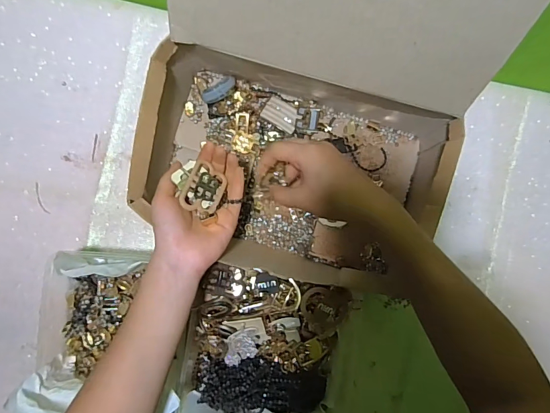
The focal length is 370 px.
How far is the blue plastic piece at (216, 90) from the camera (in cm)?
49.3
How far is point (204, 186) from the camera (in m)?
0.379
